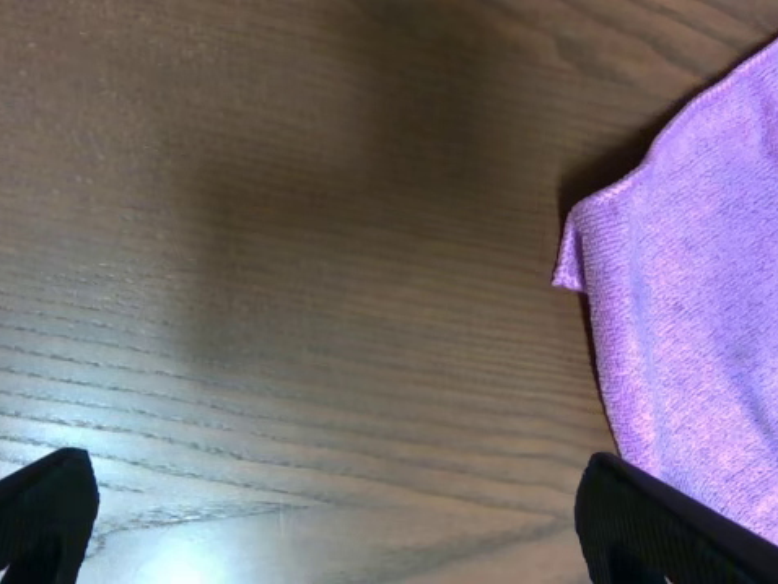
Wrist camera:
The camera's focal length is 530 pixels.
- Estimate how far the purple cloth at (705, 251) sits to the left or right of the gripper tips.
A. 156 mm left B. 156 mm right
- B. 156 mm right
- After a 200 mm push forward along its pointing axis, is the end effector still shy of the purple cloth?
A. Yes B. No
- B. No
